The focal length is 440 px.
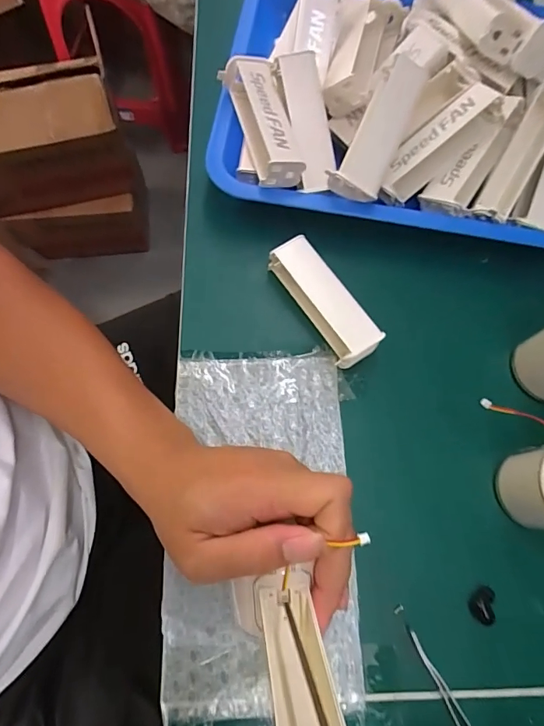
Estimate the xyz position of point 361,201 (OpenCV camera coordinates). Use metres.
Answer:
(0.070, -0.126, 0.344)

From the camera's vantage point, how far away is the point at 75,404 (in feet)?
0.881

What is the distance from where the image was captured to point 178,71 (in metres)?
1.044

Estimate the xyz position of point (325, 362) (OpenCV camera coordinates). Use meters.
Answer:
(0.041, 0.000, 0.332)

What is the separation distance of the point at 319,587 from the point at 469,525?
0.493 ft

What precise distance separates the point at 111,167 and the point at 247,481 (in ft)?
3.104

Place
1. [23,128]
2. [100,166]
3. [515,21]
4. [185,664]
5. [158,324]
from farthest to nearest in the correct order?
[100,166]
[23,128]
[158,324]
[515,21]
[185,664]

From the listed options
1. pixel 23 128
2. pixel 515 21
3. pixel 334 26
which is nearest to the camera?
pixel 515 21

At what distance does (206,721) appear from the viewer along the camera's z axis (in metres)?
0.256

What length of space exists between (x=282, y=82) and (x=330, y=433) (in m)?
0.280

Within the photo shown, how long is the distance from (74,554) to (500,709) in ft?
1.042

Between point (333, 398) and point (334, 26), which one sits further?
point (334, 26)

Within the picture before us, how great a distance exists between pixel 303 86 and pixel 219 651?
0.409m

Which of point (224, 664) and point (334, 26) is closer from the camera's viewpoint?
point (224, 664)

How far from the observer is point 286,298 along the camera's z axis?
359 mm

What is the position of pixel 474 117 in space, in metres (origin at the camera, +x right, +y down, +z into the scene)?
(0.151, -0.183, 0.329)

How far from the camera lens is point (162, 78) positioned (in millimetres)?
1083

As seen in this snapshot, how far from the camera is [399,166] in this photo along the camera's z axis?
0.345 metres

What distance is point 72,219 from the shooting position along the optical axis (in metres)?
1.046

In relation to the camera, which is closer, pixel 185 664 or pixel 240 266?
pixel 185 664

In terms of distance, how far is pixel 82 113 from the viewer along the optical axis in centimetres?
85.9

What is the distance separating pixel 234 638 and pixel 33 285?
0.279m

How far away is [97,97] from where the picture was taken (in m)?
0.853
